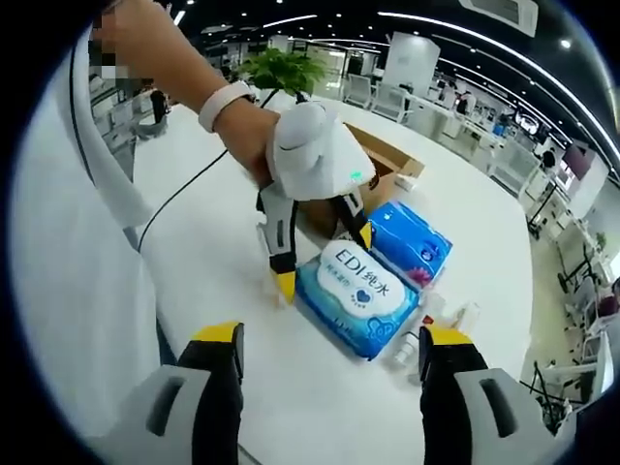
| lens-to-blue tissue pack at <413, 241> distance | 27.1 centimetres |
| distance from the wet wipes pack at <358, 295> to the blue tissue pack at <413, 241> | 12.2 centimetres |
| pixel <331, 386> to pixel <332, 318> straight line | 8.6 centimetres |
